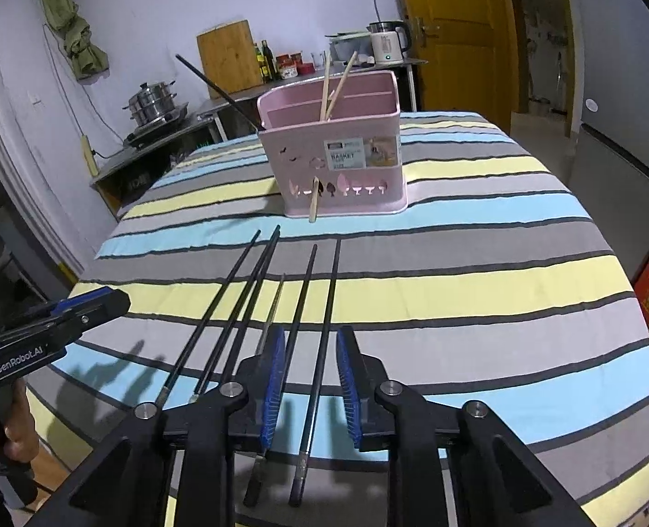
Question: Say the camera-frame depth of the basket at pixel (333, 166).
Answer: 27.8 cm

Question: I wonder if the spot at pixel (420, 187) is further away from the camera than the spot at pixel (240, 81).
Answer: no

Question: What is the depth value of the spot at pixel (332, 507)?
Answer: 12.3 cm

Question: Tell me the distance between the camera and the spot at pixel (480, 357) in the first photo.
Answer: 17.0 cm

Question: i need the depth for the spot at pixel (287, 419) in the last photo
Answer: 17.0 cm

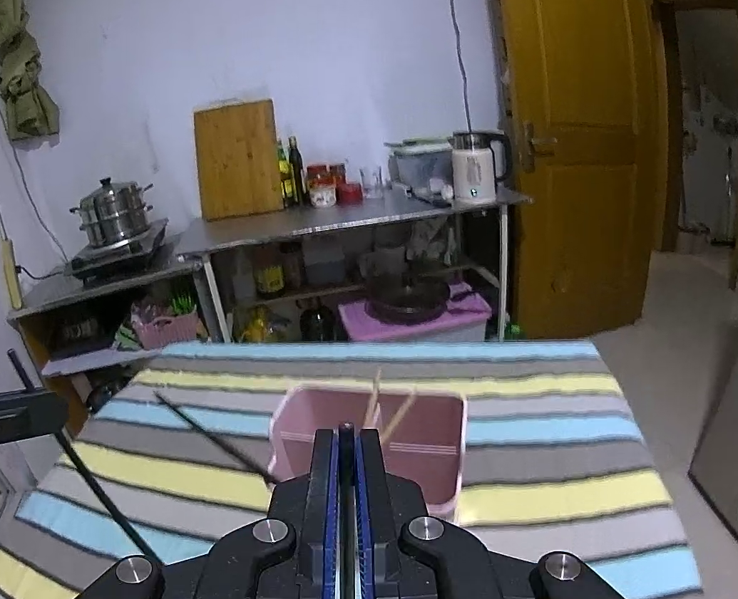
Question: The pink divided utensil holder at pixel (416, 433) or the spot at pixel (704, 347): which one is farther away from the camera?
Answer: the spot at pixel (704, 347)

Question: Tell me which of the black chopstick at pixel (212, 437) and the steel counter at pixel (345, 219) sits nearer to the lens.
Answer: the black chopstick

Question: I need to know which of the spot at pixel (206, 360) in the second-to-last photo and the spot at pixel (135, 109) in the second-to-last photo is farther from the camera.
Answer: the spot at pixel (135, 109) in the second-to-last photo

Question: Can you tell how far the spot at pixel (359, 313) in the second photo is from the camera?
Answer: 165.8 cm

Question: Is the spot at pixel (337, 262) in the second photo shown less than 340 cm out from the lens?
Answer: yes

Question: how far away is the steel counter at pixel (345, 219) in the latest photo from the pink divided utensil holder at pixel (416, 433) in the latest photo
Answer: 110.6 cm

